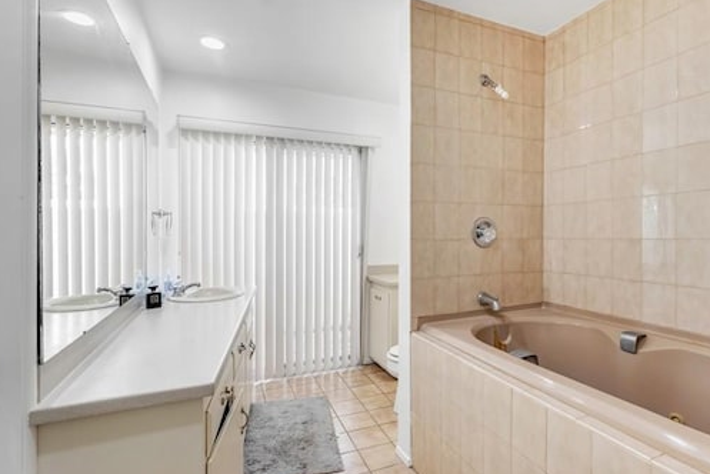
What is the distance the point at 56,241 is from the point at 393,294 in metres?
2.30

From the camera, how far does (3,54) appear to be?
0.86 meters

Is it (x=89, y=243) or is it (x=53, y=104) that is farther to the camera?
(x=89, y=243)

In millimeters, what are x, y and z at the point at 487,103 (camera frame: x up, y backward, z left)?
(773, -2033, -777)

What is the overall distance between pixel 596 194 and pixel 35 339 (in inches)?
90.1

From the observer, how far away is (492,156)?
206cm

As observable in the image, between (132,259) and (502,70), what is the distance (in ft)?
7.19

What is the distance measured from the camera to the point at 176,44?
8.01 feet

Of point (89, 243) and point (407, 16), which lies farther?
point (407, 16)

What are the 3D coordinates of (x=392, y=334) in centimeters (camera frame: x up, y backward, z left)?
(-79, -300, -32)

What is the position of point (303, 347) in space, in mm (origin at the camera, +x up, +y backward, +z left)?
(-921, -3184, 405)

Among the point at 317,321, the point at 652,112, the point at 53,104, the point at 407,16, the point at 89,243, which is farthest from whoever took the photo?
the point at 317,321

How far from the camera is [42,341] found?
36.8 inches

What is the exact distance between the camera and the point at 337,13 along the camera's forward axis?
2009mm

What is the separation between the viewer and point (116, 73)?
1555mm

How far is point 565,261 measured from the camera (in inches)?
82.1

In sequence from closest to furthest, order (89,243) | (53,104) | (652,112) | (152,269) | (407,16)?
(53,104)
(89,243)
(652,112)
(407,16)
(152,269)

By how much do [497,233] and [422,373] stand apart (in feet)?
2.98

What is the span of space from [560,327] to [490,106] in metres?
1.31

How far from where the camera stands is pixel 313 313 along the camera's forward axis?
126 inches

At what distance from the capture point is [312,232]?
3.18m

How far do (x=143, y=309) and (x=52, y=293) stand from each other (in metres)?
1.06

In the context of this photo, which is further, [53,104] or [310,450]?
[310,450]
